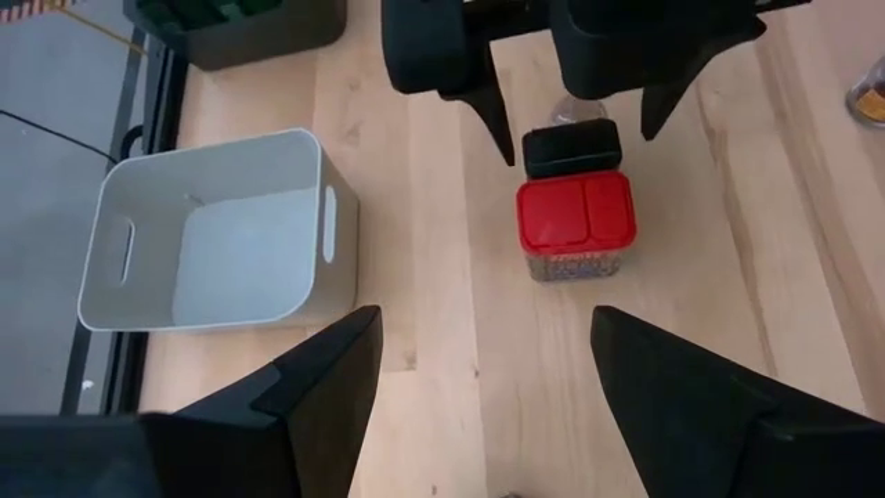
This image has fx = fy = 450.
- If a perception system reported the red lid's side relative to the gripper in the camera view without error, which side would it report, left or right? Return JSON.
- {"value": "right"}
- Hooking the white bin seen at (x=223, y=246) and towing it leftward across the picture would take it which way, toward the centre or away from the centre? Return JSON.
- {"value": "away from the centre"}
